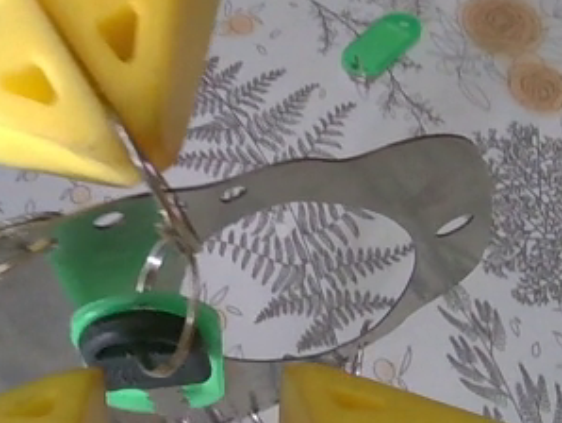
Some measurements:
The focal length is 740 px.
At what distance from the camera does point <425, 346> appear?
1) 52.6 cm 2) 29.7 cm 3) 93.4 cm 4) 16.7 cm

2

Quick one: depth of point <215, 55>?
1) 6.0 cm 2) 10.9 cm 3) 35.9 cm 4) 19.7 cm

3

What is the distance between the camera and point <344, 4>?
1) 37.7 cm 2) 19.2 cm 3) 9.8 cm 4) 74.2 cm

1

